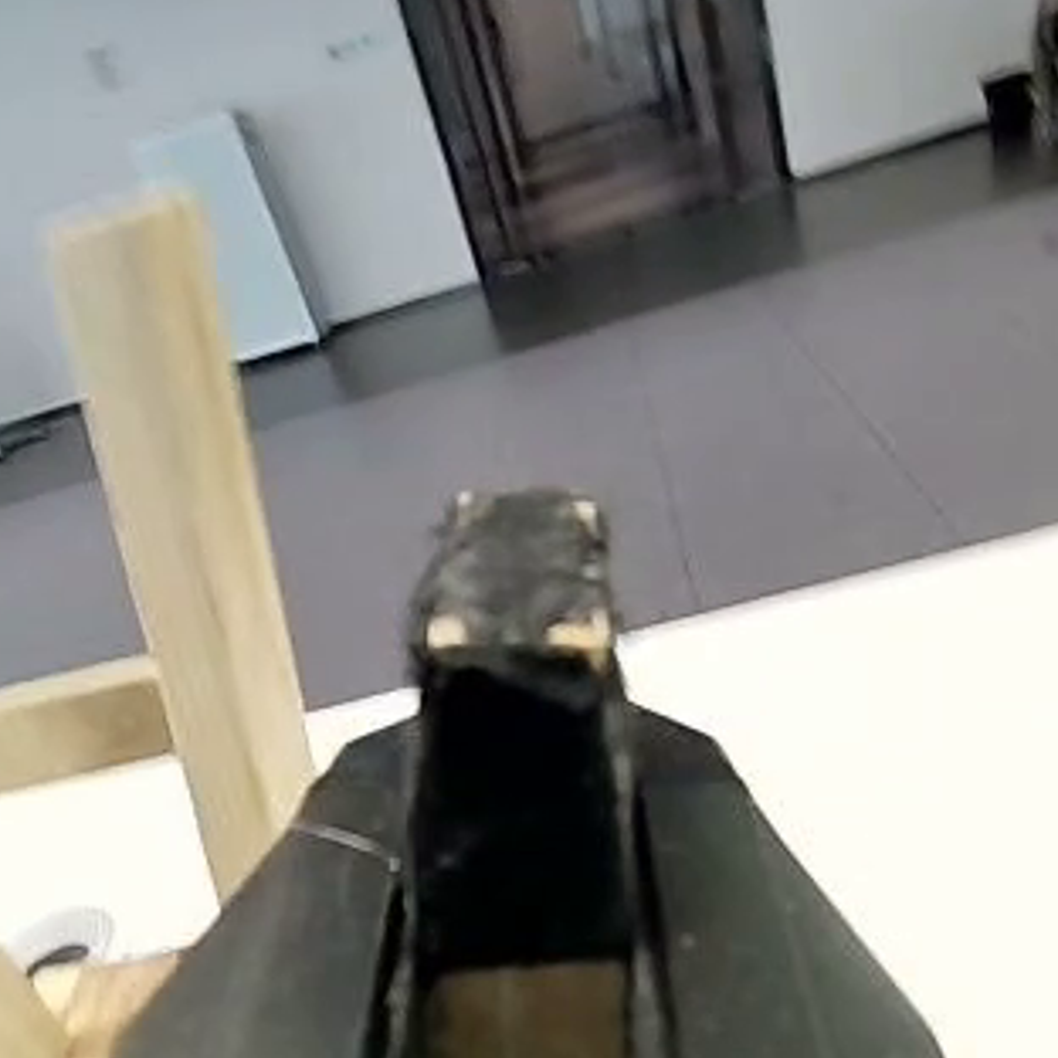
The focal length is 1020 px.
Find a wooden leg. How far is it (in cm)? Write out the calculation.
Location: (140, 293)
Opposite edges: (125, 563), (267, 530)
Size in pixels = √((267 − 125)² + (563 − 530)²) = 146 px
Actual size ≈ 2.9 cm
Depth = focal length × actual size ÷ size in pixels = 1020 × 2.9 ÷ 146 = 20.3 cm
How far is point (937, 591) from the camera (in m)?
0.42
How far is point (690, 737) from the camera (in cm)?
8.5
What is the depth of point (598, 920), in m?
0.07
